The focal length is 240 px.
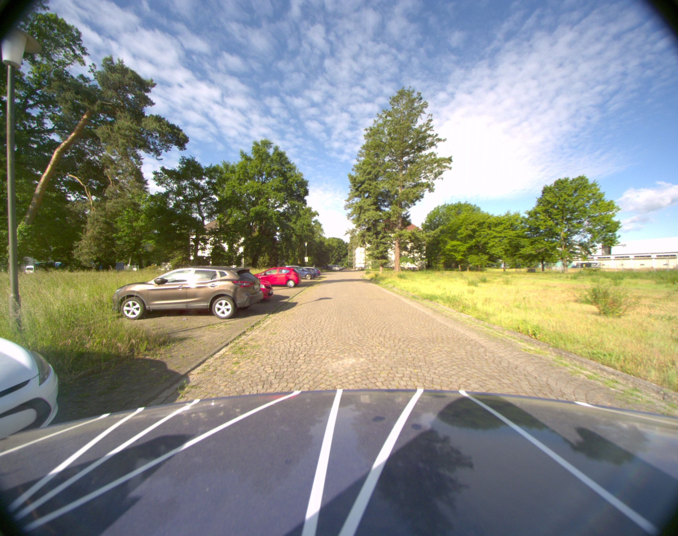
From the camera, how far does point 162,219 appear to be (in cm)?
3091

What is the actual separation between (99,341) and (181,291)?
2879 mm

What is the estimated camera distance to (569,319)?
702 centimetres

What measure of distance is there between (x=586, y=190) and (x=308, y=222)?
39611 mm

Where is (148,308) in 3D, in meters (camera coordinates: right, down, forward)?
(-5.57, 1.09, 6.93)

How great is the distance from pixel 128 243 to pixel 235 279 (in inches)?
2469

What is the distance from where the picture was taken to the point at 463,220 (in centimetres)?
4434

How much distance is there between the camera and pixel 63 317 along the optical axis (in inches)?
162

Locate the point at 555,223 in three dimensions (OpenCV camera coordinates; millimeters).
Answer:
(24235, -5353, 26857)

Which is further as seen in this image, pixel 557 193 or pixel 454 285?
pixel 557 193

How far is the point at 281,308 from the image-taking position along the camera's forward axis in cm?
964

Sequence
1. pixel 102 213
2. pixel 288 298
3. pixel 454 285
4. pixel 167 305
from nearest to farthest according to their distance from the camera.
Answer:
pixel 167 305
pixel 288 298
pixel 454 285
pixel 102 213

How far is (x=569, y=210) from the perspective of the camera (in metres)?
26.2

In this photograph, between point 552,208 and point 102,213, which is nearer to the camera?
point 102,213

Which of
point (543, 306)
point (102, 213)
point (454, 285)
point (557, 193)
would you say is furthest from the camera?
point (557, 193)

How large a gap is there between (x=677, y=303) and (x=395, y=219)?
32.8 metres

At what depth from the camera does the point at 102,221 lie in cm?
2064

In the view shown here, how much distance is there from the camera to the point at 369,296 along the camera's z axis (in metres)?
12.7

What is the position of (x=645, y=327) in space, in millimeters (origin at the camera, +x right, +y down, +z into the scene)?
(7430, 1377, 5787)

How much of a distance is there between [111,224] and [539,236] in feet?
150

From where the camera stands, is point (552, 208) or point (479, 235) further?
point (479, 235)

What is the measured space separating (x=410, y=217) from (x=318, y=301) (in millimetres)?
33894

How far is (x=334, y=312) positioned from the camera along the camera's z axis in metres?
8.16
